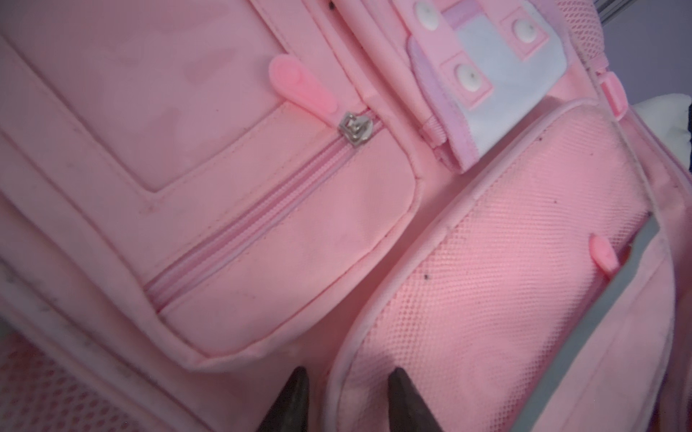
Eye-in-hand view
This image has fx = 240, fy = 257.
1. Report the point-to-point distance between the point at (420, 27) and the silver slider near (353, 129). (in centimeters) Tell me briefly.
roughly 6.0 cm
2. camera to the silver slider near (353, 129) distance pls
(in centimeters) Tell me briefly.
10.2 cm, roughly.
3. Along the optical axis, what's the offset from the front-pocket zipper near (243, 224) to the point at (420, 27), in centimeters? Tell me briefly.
By about 2.8 cm.
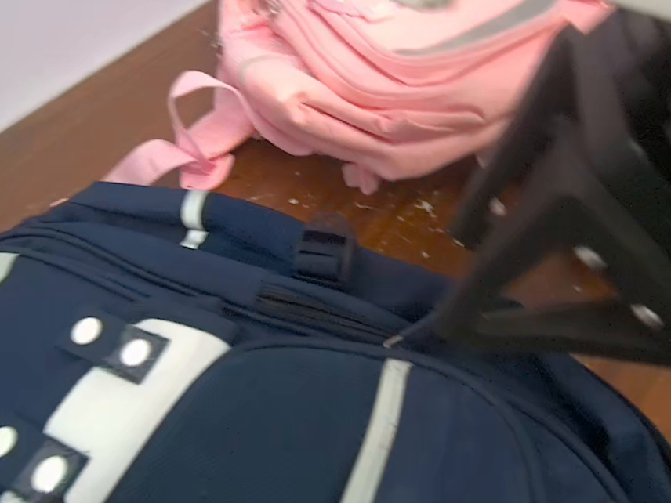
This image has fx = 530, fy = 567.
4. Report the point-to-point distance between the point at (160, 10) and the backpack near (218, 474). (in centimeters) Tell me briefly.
roughly 52.1 cm
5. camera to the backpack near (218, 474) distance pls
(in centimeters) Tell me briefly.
20.7 cm, roughly.
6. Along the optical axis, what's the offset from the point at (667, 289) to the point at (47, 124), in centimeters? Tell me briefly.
By about 34.6 cm.
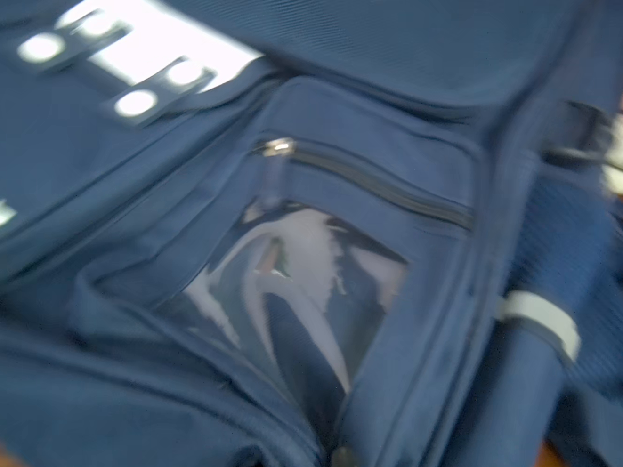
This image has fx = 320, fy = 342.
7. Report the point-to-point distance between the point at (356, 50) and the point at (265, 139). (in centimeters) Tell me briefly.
roughly 5.6 cm
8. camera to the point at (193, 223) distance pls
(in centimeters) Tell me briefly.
11.7 cm, roughly.
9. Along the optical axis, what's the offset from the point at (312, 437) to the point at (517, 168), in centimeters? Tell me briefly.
By about 4.5 cm.
